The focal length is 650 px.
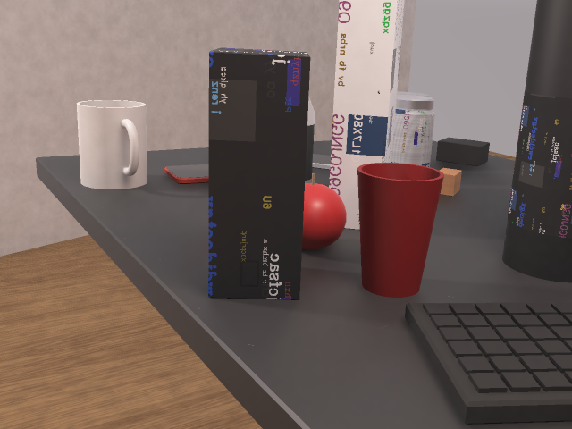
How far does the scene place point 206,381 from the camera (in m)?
2.09

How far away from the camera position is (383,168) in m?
0.52

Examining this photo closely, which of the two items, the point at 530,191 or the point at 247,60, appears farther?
the point at 530,191

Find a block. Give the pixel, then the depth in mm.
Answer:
(450, 181), 815 mm

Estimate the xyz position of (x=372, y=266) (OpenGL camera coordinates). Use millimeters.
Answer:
(67, -41, -499)

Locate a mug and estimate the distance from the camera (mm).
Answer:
[113, 144], 775 mm

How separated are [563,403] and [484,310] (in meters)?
0.11

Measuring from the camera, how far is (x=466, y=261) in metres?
0.58

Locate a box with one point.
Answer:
[256, 172]

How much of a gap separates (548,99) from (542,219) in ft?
0.33

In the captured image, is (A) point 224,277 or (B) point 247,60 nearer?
(B) point 247,60

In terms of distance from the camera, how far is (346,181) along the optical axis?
2.149 feet

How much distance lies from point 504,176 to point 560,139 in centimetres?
44.7

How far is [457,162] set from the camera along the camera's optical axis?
103.1 centimetres

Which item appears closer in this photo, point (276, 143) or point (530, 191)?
point (276, 143)

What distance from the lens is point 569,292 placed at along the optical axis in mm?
520

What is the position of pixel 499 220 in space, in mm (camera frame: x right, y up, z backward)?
(241, -7, -720)

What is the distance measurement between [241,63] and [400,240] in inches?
6.82

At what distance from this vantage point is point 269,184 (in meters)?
0.46

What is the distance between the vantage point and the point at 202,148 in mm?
1066
